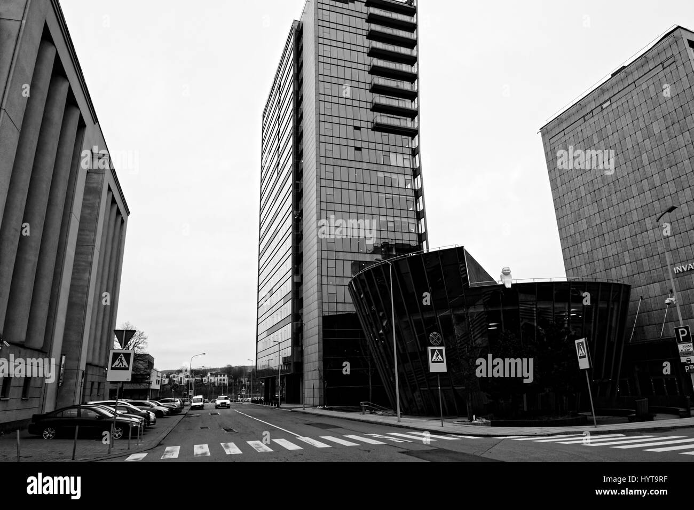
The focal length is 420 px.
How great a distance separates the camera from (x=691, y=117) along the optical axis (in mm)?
52125

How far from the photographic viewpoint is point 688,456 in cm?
1049

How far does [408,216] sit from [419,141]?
53.6 ft

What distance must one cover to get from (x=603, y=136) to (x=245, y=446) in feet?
231

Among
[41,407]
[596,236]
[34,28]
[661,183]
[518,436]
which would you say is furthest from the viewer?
[596,236]

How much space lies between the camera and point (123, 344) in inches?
529

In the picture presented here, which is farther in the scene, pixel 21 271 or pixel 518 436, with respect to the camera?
pixel 21 271

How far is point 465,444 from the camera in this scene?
48.7 ft

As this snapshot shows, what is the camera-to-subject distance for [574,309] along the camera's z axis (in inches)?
1330

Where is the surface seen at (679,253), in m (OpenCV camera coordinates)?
(41.49, -0.13, 52.03)

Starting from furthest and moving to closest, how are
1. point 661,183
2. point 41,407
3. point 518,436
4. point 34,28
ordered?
point 661,183 → point 41,407 → point 34,28 → point 518,436

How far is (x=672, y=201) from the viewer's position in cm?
5409

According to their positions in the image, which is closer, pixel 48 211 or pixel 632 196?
pixel 48 211

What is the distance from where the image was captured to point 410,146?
242 ft

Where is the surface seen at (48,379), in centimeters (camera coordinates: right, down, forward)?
(-1884, 788, 2633)

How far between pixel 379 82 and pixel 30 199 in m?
61.9

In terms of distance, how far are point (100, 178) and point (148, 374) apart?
38238mm

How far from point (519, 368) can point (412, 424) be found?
23.5 ft

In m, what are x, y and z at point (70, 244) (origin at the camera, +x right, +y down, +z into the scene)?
(-19.14, -0.74, 28.86)

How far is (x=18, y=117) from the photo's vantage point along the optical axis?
757 inches

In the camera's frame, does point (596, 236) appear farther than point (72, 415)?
Yes

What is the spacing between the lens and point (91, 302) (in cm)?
3516

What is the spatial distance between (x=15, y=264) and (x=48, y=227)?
4.15 meters
